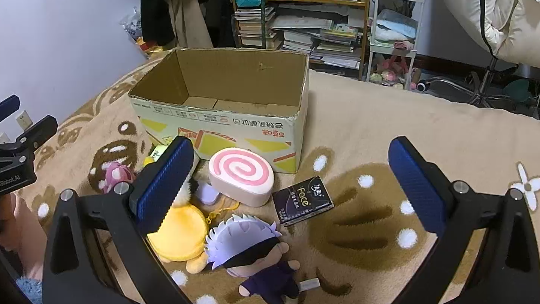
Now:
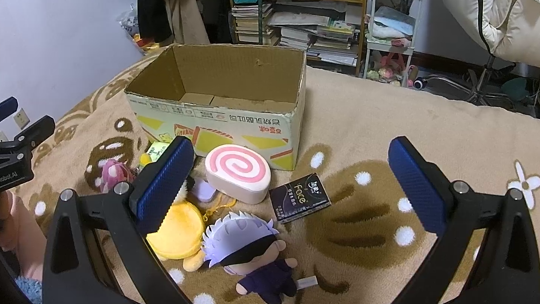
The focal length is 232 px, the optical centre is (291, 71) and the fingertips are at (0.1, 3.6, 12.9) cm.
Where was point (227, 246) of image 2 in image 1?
[230, 248]
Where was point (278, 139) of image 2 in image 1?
[281, 142]
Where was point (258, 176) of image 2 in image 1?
[261, 179]
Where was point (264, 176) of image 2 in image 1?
[267, 179]
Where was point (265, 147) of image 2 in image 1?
[268, 150]
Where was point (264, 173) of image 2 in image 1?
[267, 176]
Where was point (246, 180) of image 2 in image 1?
[249, 183]
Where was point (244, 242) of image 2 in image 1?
[247, 245]
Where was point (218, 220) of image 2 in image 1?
[221, 222]
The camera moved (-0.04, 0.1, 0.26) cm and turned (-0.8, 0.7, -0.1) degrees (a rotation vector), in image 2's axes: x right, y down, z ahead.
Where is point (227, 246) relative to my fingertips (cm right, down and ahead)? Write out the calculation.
Same point in image 1: (230, 248)
Lens distortion: too large to triangulate
Depth by eye ≈ 17.4 cm
Right of the camera ≈ -6.3 cm
Down from the camera ≈ 17.3 cm
From the fingertips = (right, down, depth) − fingertips = (-6.3, 17.3, 17.4) − (0.1, 3.6, 12.9) = (-6.4, 13.7, 4.5) cm
Between the fingers? no
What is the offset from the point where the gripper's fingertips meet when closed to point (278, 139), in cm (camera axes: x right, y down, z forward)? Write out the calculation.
Same point in image 1: (281, 142)
Lens distortion: small
With the camera's turn undone = (281, 142) rotated by (0.8, -0.7, 0.1) degrees = (278, 138)
Disparity in y = 138 − 139 = -1 px, too small to triangulate
Depth by eye ≈ 26.3 cm
Right of the camera ≈ -1.5 cm
Down from the camera ≈ 8.0 cm
From the fingertips = (right, down, depth) − fingertips = (-1.5, 8.0, 26.3) − (0.1, 3.6, 12.9) = (-1.6, 4.4, 13.4) cm
Between the fingers? no
